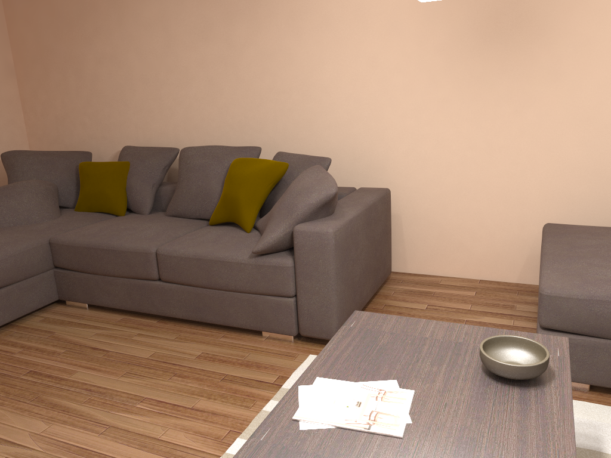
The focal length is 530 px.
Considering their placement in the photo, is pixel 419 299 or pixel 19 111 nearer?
pixel 419 299

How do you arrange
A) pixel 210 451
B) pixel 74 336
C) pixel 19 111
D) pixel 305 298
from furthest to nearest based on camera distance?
pixel 19 111
pixel 74 336
pixel 305 298
pixel 210 451

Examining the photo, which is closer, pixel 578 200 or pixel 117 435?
pixel 117 435

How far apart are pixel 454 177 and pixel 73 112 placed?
12.7 ft

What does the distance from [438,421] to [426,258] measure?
283 cm

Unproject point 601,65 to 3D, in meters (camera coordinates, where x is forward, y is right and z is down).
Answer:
(3.47, 1.94, -1.07)

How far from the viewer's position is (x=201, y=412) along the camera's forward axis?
2.62m

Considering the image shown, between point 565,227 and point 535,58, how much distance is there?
1.17m

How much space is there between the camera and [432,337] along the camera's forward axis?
207 centimetres

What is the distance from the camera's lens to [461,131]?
394cm

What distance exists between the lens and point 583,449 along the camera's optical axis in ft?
7.26

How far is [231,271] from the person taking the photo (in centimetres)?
331

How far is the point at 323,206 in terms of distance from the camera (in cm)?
314

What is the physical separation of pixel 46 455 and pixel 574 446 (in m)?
2.15

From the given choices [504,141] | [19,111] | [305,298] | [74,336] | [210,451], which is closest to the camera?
[210,451]

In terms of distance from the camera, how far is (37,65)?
5.48m

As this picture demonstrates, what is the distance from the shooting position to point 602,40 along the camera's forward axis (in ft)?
11.3

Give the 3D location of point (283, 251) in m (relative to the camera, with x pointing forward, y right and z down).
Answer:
(3.29, -0.14, 0.14)

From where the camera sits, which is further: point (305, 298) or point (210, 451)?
point (305, 298)

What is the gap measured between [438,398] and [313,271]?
1487mm

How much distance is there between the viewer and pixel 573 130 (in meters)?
3.64

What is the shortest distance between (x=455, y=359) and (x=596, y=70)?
2599 mm

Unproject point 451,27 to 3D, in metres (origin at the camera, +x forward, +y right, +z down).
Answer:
(3.78, 1.05, -1.44)
